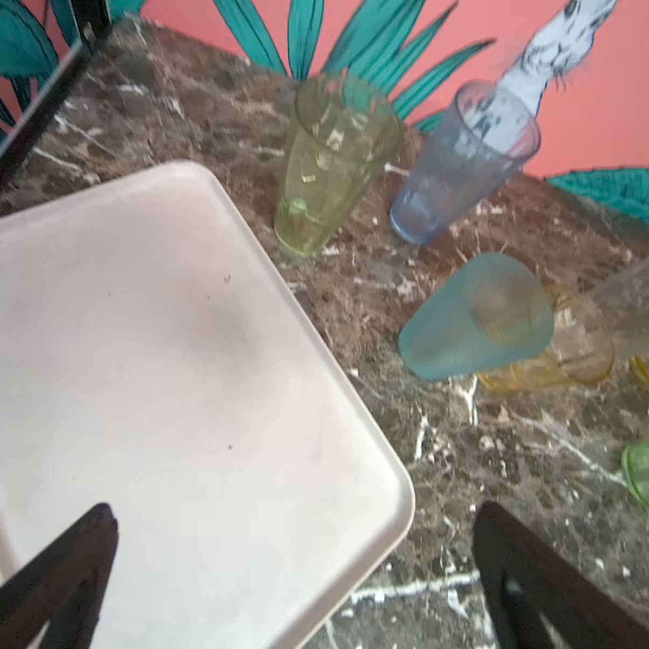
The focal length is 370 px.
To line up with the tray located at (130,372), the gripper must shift left.
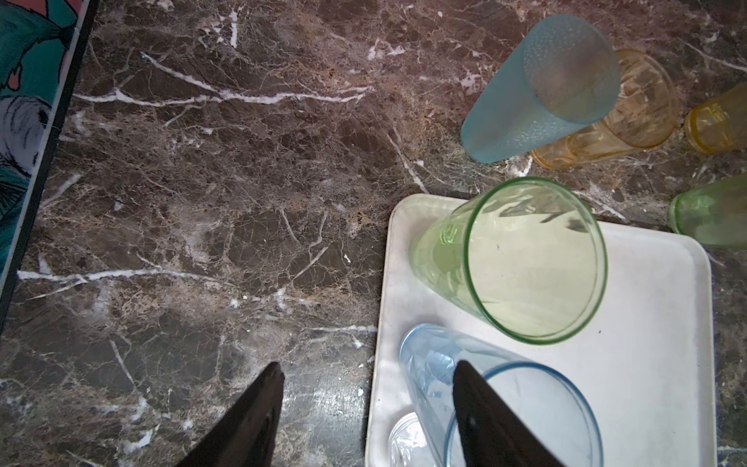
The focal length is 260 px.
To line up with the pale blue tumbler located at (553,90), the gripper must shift right.
